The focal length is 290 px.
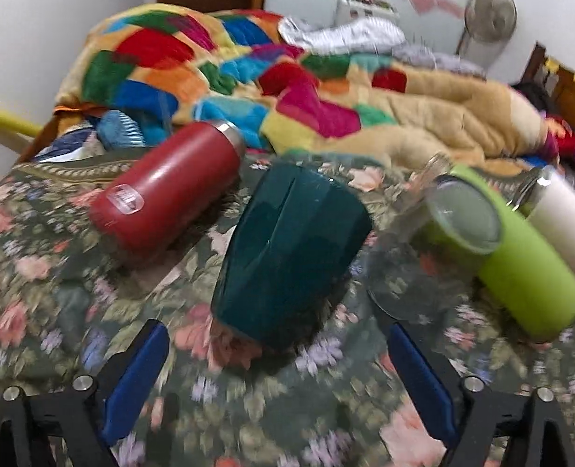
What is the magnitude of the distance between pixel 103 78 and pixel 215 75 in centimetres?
24.2

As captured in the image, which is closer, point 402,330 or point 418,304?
point 402,330

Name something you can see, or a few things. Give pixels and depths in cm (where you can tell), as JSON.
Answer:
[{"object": "lime green cup", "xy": [517, 266], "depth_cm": 16.1}, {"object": "floral bedspread", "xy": [258, 449], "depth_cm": 12.7}, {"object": "clear glass", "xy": [423, 248]}, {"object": "dark teal cup", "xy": [291, 252], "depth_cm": 13.1}, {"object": "white cup", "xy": [568, 229]}, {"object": "red flask", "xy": [174, 187], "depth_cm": 17.0}]

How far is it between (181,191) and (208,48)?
22.94 inches

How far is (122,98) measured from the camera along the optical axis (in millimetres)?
409

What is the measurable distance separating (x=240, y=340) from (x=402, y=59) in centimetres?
73.3

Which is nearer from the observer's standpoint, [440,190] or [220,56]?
[440,190]

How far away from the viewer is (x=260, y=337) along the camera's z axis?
130mm

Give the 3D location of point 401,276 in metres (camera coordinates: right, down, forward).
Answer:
(0.067, 0.025, 0.159)

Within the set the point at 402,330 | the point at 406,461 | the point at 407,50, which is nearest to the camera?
the point at 402,330

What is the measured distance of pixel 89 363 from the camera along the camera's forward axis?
0.140m

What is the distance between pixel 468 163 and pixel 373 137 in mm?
205

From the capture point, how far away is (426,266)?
0.468 feet

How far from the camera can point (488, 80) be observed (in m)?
0.505

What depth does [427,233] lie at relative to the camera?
137 mm

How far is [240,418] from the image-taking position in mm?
137

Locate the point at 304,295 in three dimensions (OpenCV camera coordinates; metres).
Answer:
(0.008, 0.029, 0.134)

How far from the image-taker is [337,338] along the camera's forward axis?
0.170m
